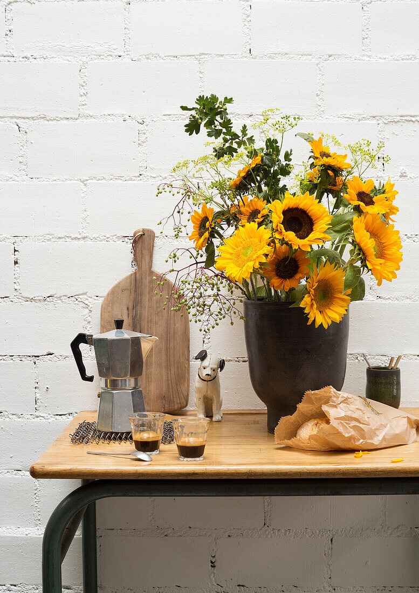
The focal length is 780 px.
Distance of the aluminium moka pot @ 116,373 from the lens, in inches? 59.7 inches
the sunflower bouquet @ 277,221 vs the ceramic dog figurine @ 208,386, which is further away the ceramic dog figurine
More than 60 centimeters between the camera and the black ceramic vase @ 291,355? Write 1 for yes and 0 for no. 1
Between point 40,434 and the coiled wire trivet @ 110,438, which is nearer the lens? the coiled wire trivet @ 110,438
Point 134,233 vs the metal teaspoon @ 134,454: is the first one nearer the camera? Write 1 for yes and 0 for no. 0
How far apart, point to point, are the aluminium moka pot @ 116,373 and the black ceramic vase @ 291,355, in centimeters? 34.6 centimeters
